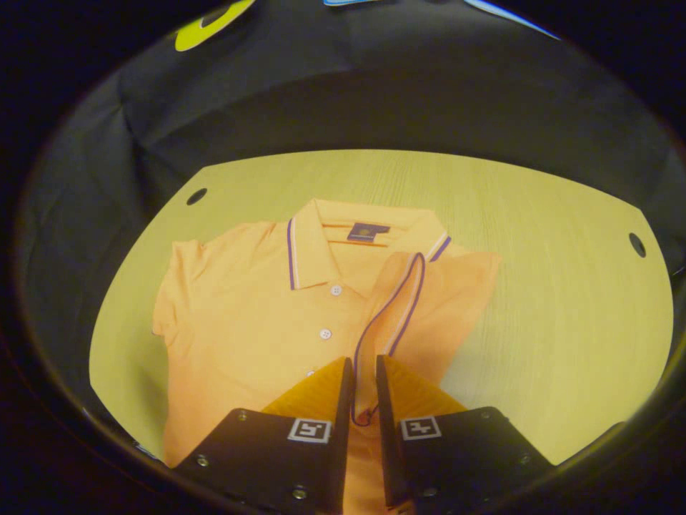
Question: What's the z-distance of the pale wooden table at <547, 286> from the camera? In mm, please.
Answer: approx. 151 millimetres

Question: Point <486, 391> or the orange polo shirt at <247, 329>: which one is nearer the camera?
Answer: point <486, 391>

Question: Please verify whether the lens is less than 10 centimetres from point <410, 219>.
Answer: no

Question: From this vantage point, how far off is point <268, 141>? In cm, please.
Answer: approx. 41.8 centimetres

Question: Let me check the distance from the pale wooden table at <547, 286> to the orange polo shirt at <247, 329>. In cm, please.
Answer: approx. 28.9 centimetres

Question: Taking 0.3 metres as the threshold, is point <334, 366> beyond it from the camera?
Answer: no

